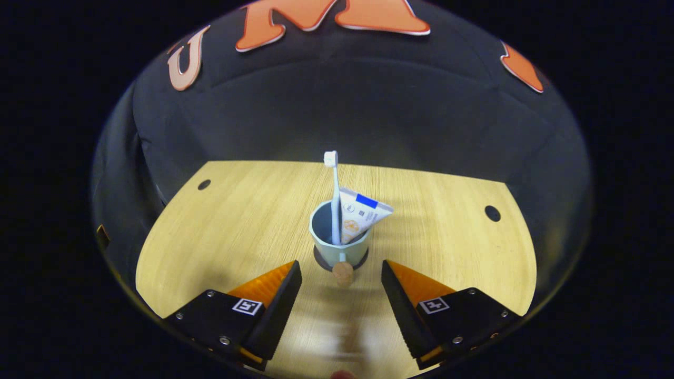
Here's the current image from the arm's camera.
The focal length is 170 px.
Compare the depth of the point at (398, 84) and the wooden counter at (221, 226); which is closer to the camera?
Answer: The point at (398, 84)
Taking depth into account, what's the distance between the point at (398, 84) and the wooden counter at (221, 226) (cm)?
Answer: 45.5 cm
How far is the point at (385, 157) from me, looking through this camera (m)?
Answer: 0.388 m
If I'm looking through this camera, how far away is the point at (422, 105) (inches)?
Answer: 9.7 in
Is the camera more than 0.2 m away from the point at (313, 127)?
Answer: Yes
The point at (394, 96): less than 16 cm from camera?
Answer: No
